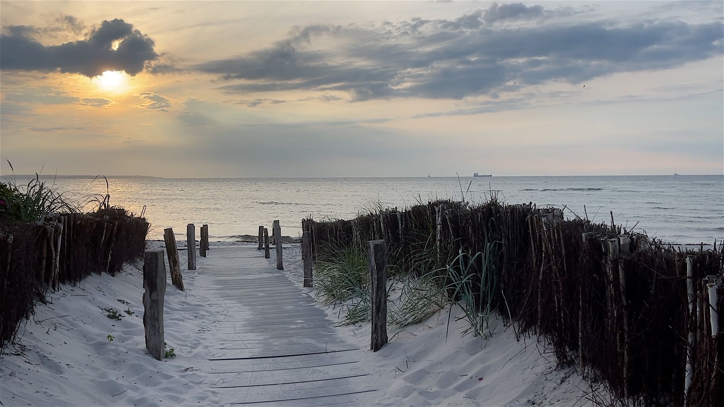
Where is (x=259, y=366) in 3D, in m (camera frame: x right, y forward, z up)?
(-1.09, 5.20, -1.74)

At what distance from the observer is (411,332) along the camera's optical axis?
5.69 meters

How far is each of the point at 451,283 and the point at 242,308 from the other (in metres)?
4.05

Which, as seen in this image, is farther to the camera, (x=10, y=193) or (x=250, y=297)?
(x=250, y=297)

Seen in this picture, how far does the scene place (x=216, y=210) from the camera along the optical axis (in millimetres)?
44594

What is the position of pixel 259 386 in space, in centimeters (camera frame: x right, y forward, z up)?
(-98, 464, -175)

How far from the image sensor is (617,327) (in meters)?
3.13

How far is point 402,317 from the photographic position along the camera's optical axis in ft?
19.8

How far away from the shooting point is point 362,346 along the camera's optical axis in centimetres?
581

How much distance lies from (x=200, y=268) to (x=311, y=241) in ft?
10.5

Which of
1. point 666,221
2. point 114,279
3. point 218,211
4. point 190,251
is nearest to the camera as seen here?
point 114,279

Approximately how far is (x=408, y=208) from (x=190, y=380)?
14.0ft

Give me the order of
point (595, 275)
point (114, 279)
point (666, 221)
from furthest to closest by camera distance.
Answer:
point (666, 221)
point (114, 279)
point (595, 275)

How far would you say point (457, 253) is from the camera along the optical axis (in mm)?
5449

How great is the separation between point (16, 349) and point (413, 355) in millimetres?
3578

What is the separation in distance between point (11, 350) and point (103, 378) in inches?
30.4

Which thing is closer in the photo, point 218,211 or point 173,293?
point 173,293

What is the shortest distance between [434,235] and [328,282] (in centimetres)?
316

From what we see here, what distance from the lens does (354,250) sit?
8539mm

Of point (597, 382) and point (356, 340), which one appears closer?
point (597, 382)

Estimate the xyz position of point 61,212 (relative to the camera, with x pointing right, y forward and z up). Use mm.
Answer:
(-4155, 6703, -122)

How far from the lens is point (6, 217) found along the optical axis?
5.95 metres

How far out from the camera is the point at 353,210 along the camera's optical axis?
1681 inches
